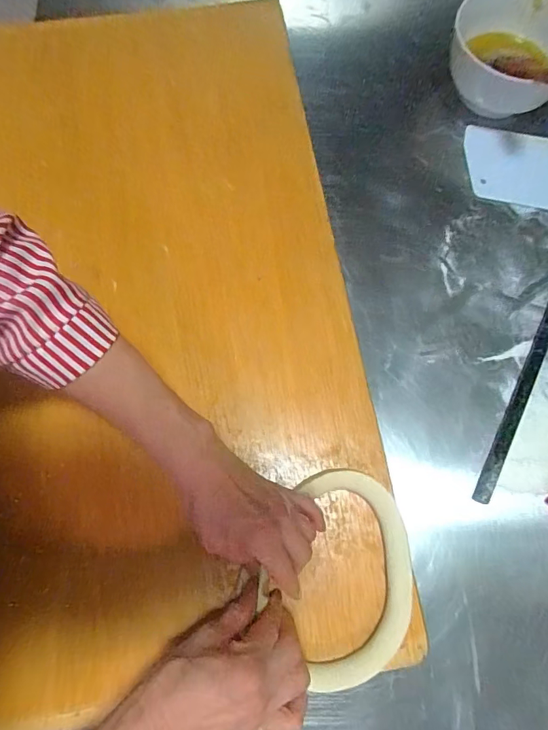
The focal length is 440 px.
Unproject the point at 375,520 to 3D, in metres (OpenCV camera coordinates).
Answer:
(0.095, 0.145, 0.402)

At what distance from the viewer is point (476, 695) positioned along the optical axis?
37.0 centimetres

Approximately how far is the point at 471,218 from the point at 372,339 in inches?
7.68

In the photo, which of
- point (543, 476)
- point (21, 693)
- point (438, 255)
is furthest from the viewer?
point (438, 255)

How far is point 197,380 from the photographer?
455 mm

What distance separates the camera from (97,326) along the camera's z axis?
0.980 feet

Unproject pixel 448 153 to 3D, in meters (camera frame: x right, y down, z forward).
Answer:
(0.219, -0.263, 0.552)

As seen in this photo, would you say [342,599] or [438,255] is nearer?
[342,599]

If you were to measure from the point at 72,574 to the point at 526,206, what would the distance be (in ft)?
2.06

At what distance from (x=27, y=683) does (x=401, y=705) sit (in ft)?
1.05

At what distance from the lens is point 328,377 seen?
0.45 metres

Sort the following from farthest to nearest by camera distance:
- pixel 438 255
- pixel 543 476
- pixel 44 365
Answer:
pixel 438 255 → pixel 543 476 → pixel 44 365

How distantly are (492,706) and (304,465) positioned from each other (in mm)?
258

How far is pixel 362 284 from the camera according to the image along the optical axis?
49.0 centimetres

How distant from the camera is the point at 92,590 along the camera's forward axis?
39.5 centimetres

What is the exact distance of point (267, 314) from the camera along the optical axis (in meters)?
0.47

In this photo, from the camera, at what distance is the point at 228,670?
29.1 centimetres

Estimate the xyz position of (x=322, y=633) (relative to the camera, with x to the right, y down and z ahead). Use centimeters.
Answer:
(4.3, 23.9, 38.0)

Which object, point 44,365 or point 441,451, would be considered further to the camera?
point 441,451

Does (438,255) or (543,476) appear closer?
(543,476)

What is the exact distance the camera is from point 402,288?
486 mm

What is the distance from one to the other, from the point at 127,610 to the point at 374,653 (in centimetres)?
22.0

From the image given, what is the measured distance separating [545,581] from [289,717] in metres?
0.26
